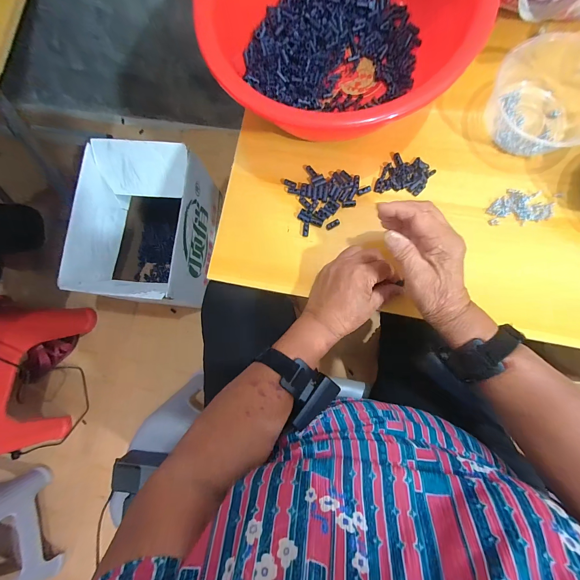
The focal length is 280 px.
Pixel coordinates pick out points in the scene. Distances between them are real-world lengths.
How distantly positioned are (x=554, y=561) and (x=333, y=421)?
184 mm

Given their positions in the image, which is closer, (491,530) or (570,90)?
(491,530)

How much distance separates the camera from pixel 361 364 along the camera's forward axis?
819 millimetres

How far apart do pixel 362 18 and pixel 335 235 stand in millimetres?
316

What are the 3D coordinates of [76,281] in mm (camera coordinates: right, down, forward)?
(-552, -21, 713)

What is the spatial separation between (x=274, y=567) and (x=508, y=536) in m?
0.143

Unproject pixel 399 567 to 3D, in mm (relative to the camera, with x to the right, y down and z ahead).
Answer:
(68, 171, 170)

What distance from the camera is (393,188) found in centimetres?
38.4

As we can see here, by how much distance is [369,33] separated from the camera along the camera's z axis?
15.65 inches

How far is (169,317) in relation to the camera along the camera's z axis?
0.937 metres

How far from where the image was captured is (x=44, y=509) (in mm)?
836

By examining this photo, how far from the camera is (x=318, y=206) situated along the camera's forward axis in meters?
0.388

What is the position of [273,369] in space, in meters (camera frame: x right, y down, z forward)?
(-0.018, 0.086, 0.301)

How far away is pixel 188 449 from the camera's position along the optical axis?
9.73 inches

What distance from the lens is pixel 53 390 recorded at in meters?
0.952

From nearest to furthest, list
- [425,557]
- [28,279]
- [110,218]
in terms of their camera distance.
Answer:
[425,557] → [110,218] → [28,279]

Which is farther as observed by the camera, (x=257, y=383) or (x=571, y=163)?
(x=571, y=163)

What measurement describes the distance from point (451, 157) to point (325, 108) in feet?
0.626

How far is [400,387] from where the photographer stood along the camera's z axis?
42.5cm

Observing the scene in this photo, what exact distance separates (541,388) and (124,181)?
903 mm

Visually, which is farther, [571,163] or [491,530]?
[571,163]

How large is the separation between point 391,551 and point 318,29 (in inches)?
22.82

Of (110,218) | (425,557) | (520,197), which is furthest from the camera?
(110,218)
